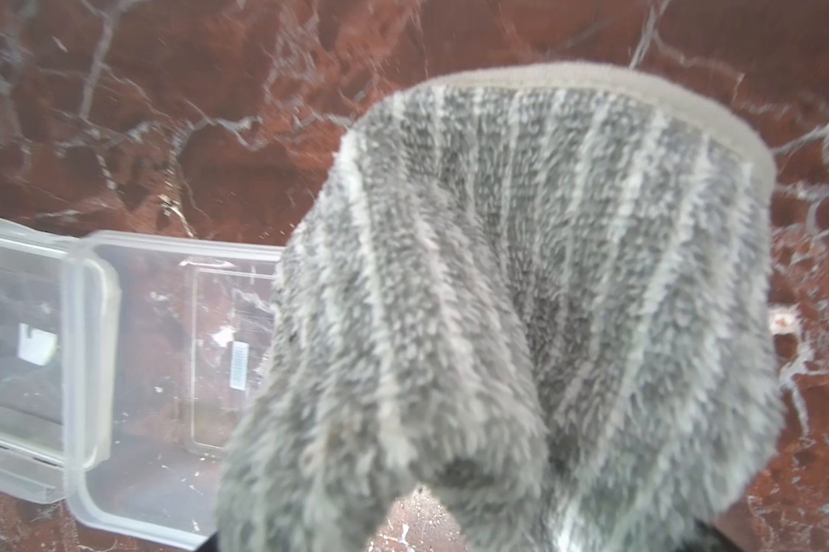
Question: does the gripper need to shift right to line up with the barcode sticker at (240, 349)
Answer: No

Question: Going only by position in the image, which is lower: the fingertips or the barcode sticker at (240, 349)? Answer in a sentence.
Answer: In the image, the fingertips appear lower than the barcode sticker at (240, 349).

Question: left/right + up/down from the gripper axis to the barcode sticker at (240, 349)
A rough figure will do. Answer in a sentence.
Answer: Shift 178 mm to the left and 72 mm down.

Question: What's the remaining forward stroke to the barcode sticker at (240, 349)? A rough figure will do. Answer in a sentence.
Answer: That'd be 171 mm.

